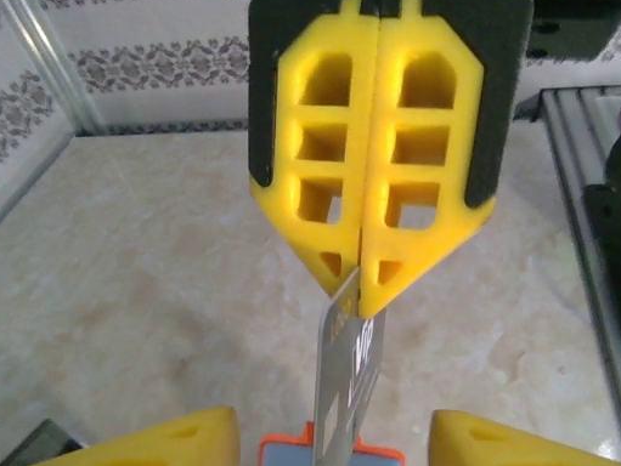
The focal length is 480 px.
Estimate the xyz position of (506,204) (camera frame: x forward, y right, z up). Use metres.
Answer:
(0.517, 0.214, 0.031)

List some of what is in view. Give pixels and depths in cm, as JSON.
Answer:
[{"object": "silver credit card", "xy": [344, 388], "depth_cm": 10.3}, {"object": "metal rail", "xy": [597, 253], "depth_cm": 44.5}]

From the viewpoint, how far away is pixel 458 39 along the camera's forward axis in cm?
8.5

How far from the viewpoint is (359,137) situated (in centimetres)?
9.5

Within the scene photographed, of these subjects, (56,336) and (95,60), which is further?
(95,60)

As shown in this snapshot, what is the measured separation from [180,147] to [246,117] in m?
0.131

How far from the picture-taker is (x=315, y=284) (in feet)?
1.582

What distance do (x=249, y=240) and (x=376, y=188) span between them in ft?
1.495

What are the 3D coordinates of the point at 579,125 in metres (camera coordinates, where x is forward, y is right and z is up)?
(0.592, 0.338, 0.135)

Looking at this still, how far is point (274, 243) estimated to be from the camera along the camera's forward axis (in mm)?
534

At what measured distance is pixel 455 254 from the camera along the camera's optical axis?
478mm

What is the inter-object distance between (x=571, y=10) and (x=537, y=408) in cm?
32.4

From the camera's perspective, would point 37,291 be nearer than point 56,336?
No

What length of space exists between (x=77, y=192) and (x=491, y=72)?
69.2cm

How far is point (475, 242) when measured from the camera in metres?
0.485

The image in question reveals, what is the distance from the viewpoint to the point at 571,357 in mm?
377

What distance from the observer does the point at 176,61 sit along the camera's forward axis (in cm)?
74.6

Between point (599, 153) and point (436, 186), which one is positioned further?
point (599, 153)
